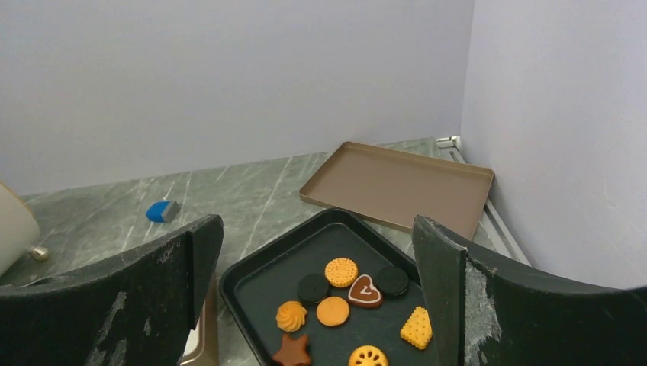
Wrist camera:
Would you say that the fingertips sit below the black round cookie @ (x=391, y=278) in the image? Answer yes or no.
No.
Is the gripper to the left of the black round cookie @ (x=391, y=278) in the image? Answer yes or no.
Yes
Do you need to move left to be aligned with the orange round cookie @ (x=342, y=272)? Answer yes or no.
No
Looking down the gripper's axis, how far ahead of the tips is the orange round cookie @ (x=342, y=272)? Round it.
Roughly 13cm ahead of the tips.
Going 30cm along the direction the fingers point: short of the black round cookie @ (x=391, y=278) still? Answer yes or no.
No
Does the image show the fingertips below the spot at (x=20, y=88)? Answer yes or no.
Yes.
